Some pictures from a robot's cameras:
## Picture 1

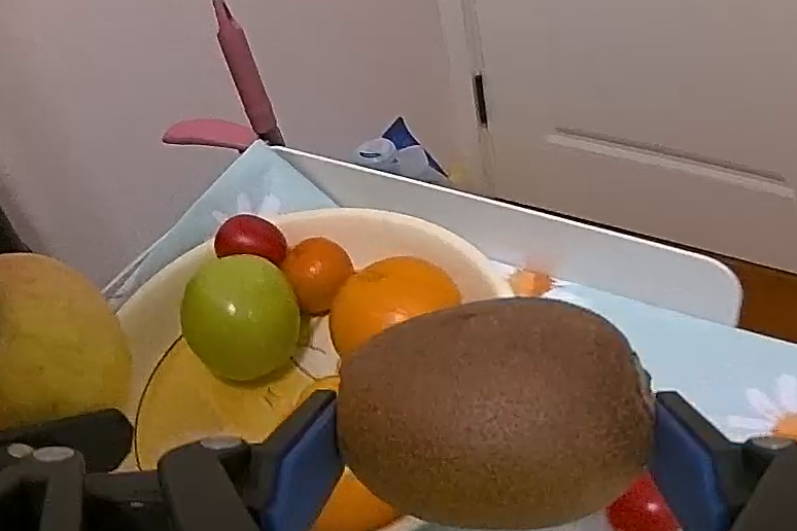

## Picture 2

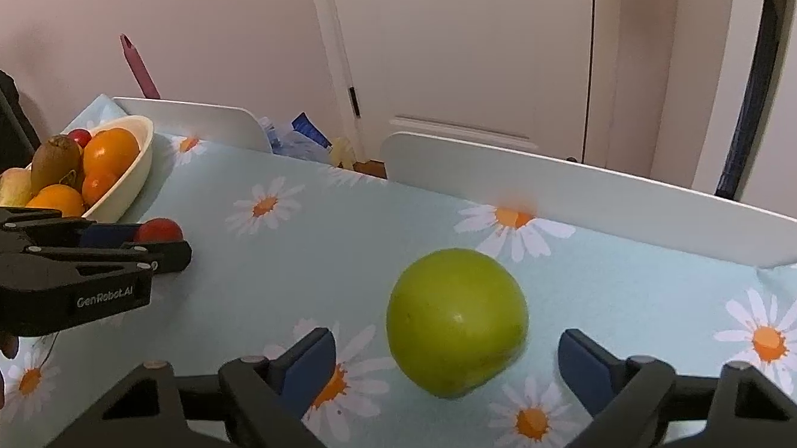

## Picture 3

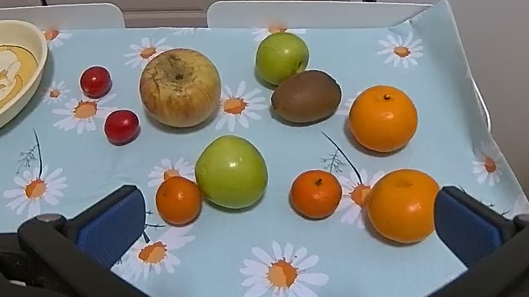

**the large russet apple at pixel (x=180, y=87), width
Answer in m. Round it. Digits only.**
0.07

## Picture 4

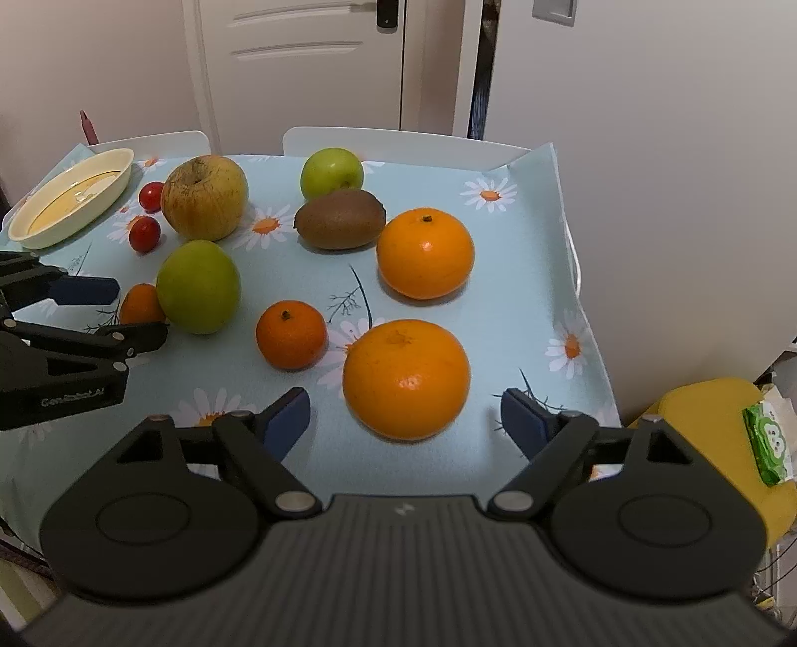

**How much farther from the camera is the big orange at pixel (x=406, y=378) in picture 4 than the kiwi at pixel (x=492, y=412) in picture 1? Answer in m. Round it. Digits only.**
0.03

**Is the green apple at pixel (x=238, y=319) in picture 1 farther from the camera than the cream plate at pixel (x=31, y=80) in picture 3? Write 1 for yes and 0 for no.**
0

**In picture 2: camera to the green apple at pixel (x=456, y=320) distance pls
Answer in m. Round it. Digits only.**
0.14

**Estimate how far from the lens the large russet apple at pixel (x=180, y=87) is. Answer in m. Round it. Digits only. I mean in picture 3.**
0.38

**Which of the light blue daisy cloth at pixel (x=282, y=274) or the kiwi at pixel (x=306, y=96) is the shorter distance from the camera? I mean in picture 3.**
light blue daisy cloth

